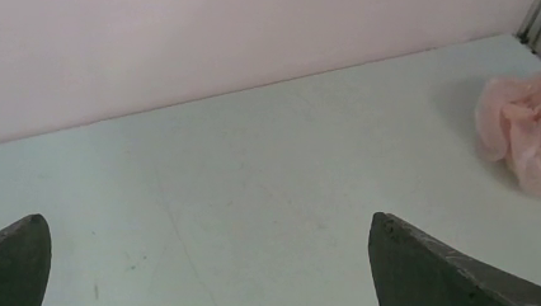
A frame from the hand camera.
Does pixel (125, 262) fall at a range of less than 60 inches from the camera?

yes

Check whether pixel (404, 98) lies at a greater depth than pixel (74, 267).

yes

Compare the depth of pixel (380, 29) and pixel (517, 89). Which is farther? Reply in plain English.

Pixel (380, 29) is the farther one.

